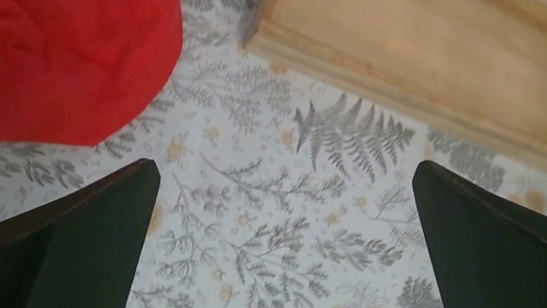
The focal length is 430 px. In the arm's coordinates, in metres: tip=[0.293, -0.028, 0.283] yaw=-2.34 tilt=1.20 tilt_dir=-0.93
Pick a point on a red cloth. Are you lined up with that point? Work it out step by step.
Red cloth: pixel (62, 15)
Where the gripper would land if it went straight down: (175, 215)
Gap right in the picture ≈ -0.115 m
Gap up in the picture ≈ 0.163 m
Picture right, in the arm's axes = (cos(yaw), sin(yaw)) = (cos(-2.34), sin(-2.34)) = (-0.696, -0.718)
Picture up, in the arm's axes = (-sin(yaw), cos(yaw)) = (0.718, -0.696)
Move = gap right × picture right + gap up × picture up = -0.115 × (-0.696, -0.718) + 0.163 × (0.718, -0.696) = (0.197, -0.031) m
Goal = tip + move = (0.293, -0.028) + (0.197, -0.031) = (0.490, -0.059) m
Distance to move = √(0.197² + (-0.031)²) = 0.199 m
Lined up (within 0.02 m)? 0.199 ≥ 0.02, so no
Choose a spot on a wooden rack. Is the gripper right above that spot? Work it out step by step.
Wooden rack: pixel (378, 9)
Where the gripper would land if it went straight down: (175, 215)
Gap right in the picture ≈ 0.226 m
Gap up in the picture ≈ 0.259 m
Picture right, in the arm's axes = (cos(yaw), sin(yaw)) = (cos(-2.34), sin(-2.34)) = (-0.696, -0.718)
Picture up, in the arm's axes = (-sin(yaw), cos(yaw)) = (0.718, -0.696)
Move = gap right × picture right + gap up × picture up = 0.226 × (-0.696, -0.718) + 0.259 × (0.718, -0.696) = (0.029, -0.343) m
Goal = tip + move = (0.293, -0.028) + (0.029, -0.343) = (0.322, -0.371) m
Distance to move = √(0.029² + (-0.343)²) = 0.344 m
Lined up (within 0.02 m)? 0.344 ≥ 0.02, so no
